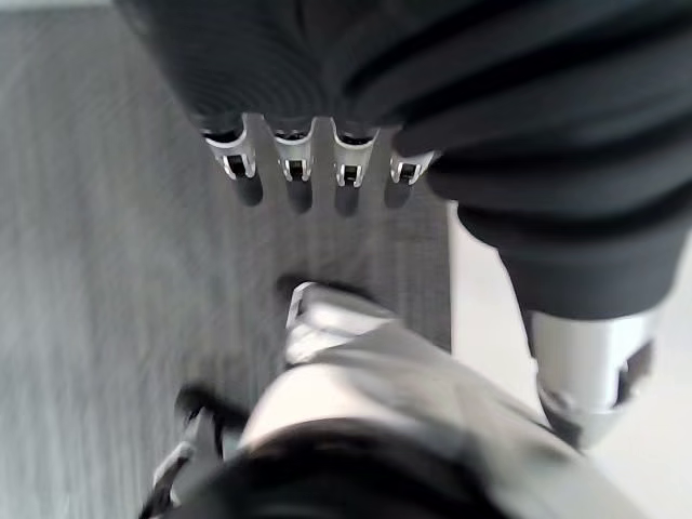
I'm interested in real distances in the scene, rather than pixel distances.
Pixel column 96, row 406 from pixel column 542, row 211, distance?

749 millimetres.

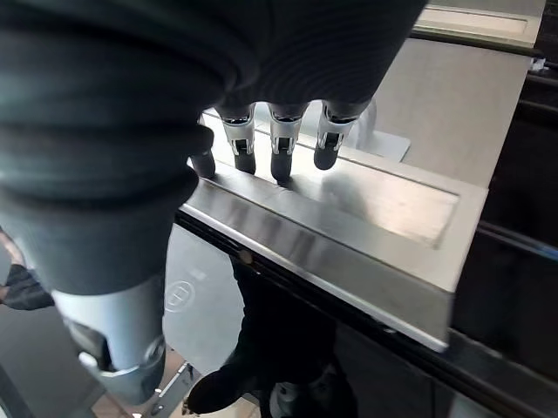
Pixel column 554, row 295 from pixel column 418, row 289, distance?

87 millimetres.

